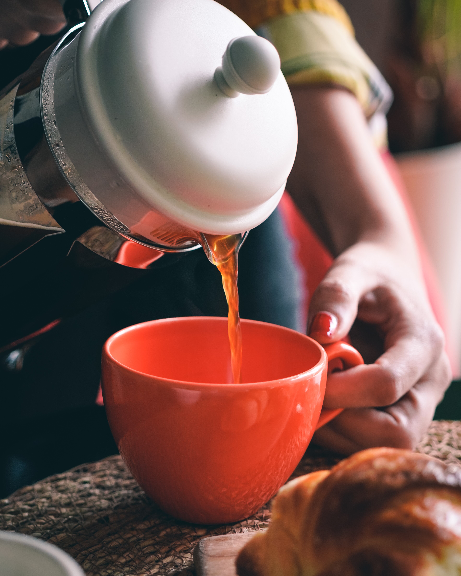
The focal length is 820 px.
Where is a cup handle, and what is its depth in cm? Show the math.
Pixel: (347, 362)
Edges: (317, 429), (346, 344)
Size in the image = √((346 - 317)² + (429 - 344)²) = 90 px
Physical size ≈ 4.2 cm
Depth = focal length × physical size / size in the image = 820 × 4.2 / 90 = 38.3 cm
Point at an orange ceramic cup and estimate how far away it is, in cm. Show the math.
Pixel: (212, 413)
Edges: (109, 422), (362, 362)
Size in the image = √((362 - 109)² + (422 - 362)²) = 260 px
Physical size ≈ 10.6 cm
Depth = focal length × physical size / size in the image = 820 × 10.6 / 260 = 33.4 cm
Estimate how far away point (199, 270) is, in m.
0.396
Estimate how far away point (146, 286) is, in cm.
41.6
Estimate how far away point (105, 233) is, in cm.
32.3
